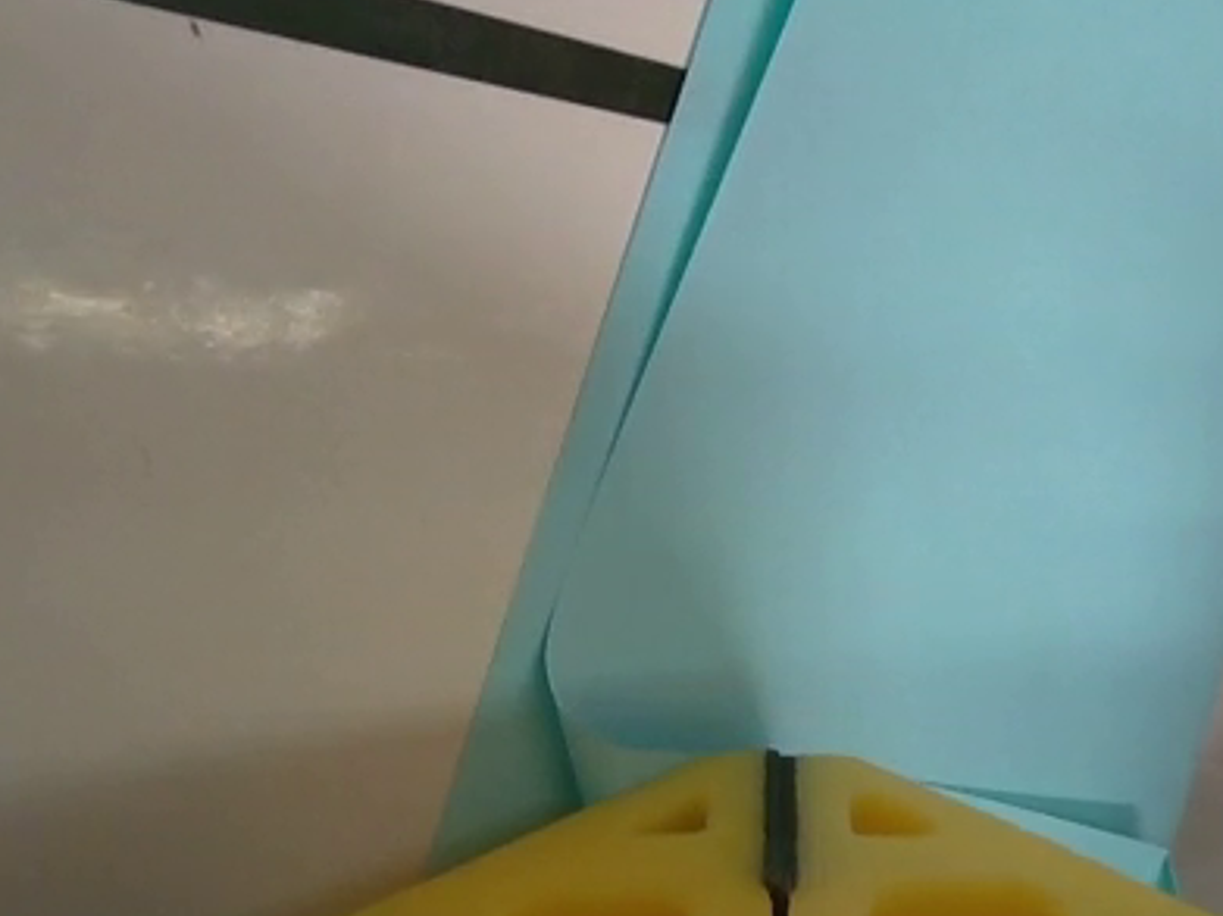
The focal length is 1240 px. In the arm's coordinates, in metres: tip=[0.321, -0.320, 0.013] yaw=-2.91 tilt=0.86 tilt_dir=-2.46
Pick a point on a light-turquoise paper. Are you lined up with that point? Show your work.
Light-turquoise paper: at (927, 467)
Where the gripper would land if lowered vertically: (740, 794)
Offset right in the picture: about 0.022 m
Offset up in the picture: about 0.023 m
Picture right, in the arm's axes = (cos(yaw), sin(yaw)) = (cos(-2.91), sin(-2.91)) = (-0.973, -0.230)
Picture up, in the arm's axes = (-sin(yaw), cos(yaw)) = (0.230, -0.973)
Move = offset right * picture right + offset up * picture up = 0.022 * (-0.973, -0.230) + 0.023 * (0.230, -0.973) = (-0.016, -0.027) m
Goal = tip + move = (0.321, -0.320) + (-0.016, -0.027) = (0.305, -0.347) m
Length of the move = sqrt((-0.016)^2 + (-0.027)^2) = 0.031 m
Lined up (within 0.02 m)? 0.031 >= 0.02, so no
